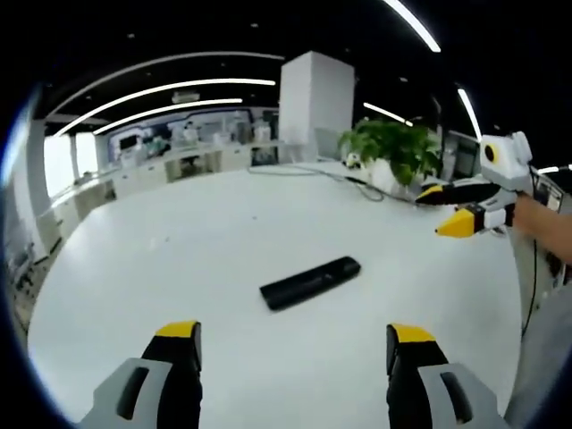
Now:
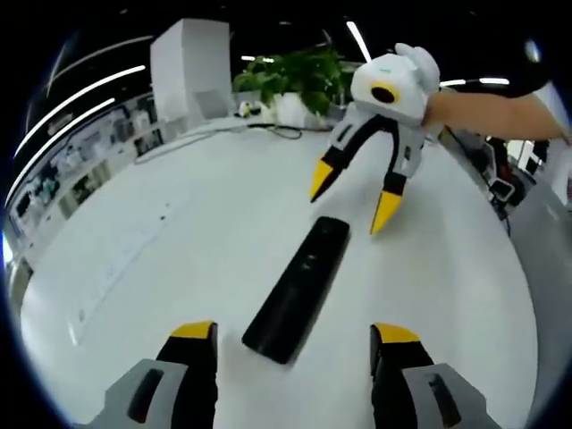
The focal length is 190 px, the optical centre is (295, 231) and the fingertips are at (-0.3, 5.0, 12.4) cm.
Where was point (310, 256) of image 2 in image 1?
[328, 275]
